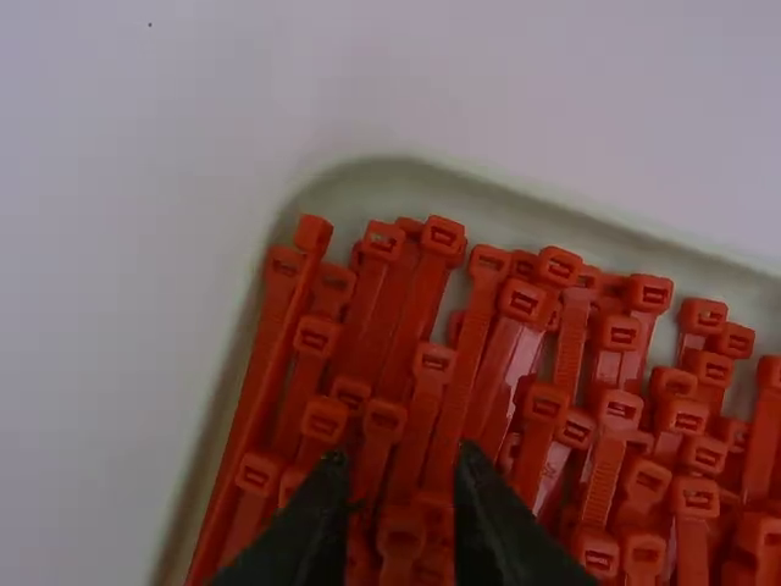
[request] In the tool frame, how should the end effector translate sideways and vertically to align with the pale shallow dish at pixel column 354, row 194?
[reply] 1.2 centimetres left / 4.4 centimetres up
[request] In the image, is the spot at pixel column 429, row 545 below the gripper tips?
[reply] yep
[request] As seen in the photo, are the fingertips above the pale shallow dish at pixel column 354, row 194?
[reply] nope
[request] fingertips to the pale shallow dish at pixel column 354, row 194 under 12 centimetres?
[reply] yep
